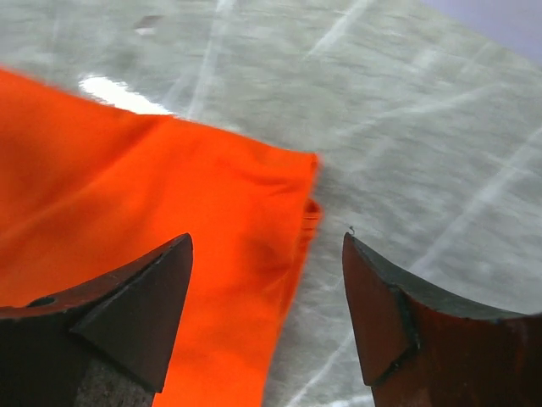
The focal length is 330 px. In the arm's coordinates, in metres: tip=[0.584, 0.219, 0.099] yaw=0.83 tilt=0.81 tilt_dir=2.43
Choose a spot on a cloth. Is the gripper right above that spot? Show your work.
Cloth: pixel (102, 182)
Where the gripper would land: (272, 226)
Error right in the image ~ -0.103 m
Error up in the image ~ 0.027 m
Image right, in the arm's axes = (cos(yaw), sin(yaw)) = (cos(0.83), sin(0.83)) = (0.675, 0.738)
Image up, in the arm's axes = (-sin(yaw), cos(yaw)) = (-0.738, 0.675)
Move = error right * image right + error up * image up = -0.103 * (0.675, 0.738) + 0.027 * (-0.738, 0.675) = (-0.089, -0.058) m
Target = tip + move = (0.584, 0.219) + (-0.089, -0.058) = (0.495, 0.161) m
Length of the move = sqrt((-0.089)**2 + (-0.058)**2) = 0.106 m
Lined up (within 0.02 m)? 0.106 >= 0.02, so no
